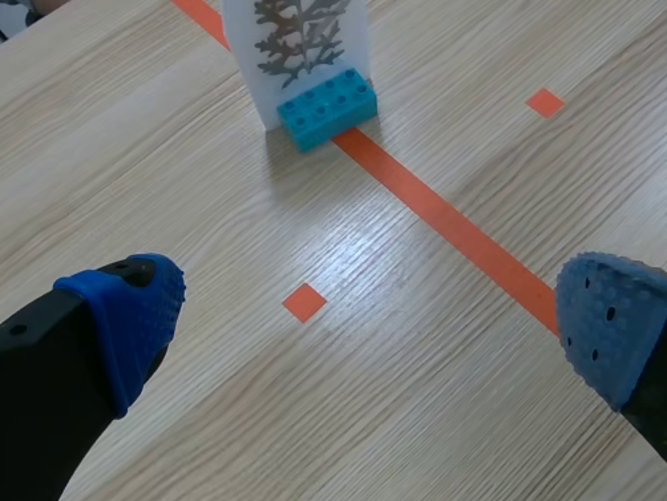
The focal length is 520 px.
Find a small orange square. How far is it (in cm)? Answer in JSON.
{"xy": [304, 300], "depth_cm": 32.3}
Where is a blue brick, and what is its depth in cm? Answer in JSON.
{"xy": [331, 108], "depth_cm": 35.9}
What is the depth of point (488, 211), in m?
0.331
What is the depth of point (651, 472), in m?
0.257
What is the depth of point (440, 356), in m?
0.297
